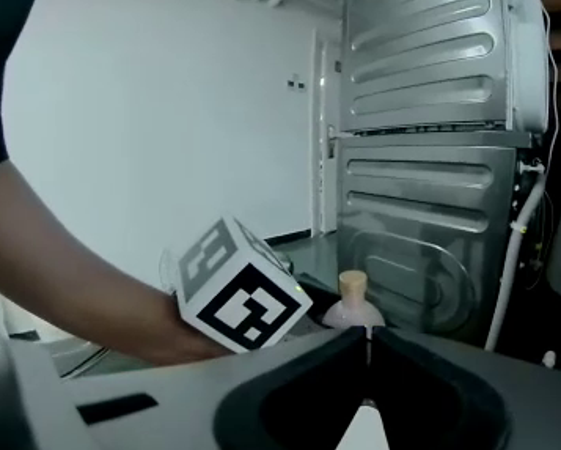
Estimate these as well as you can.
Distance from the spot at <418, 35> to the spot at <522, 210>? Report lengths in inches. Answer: Close to 17.9 inches.
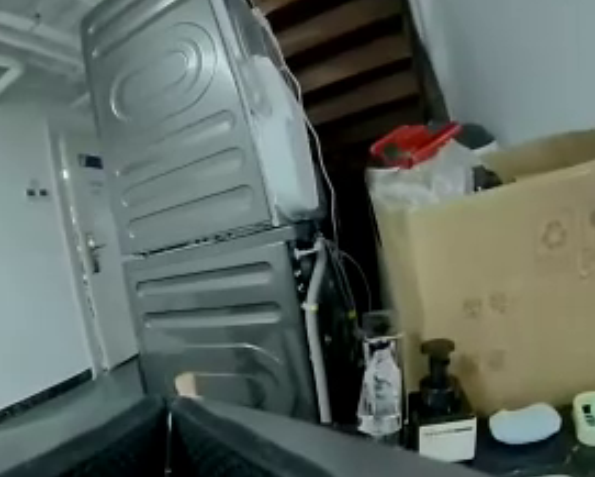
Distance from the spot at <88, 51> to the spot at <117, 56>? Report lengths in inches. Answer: Close to 5.5 inches.
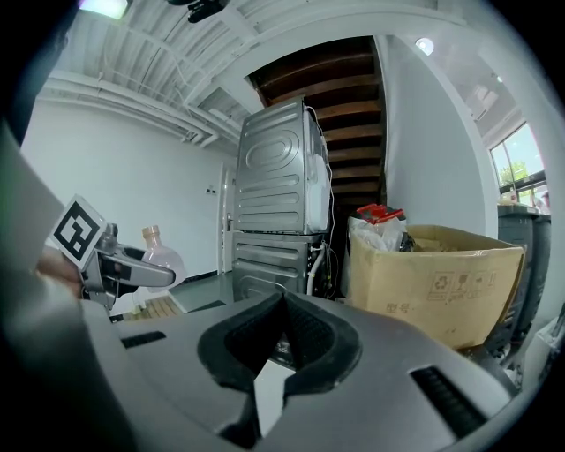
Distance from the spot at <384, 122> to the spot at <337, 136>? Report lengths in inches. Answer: Close to 21.4 inches.
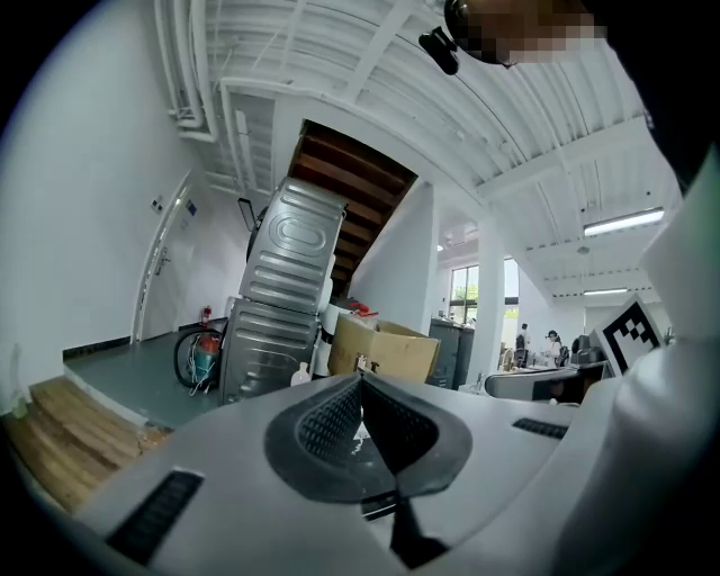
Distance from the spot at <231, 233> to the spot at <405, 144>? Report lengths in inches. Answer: Close to 125.9 inches.
